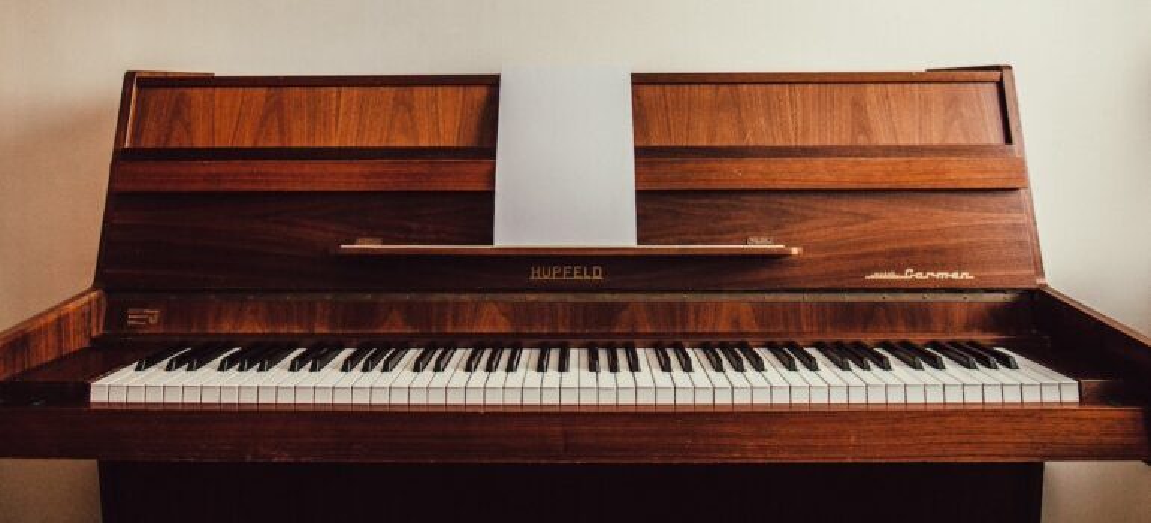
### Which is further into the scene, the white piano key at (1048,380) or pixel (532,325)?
Pixel (532,325)

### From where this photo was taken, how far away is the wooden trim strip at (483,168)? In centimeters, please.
About 119.5 cm

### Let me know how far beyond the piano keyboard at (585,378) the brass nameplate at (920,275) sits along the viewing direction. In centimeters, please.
About 17.5 cm

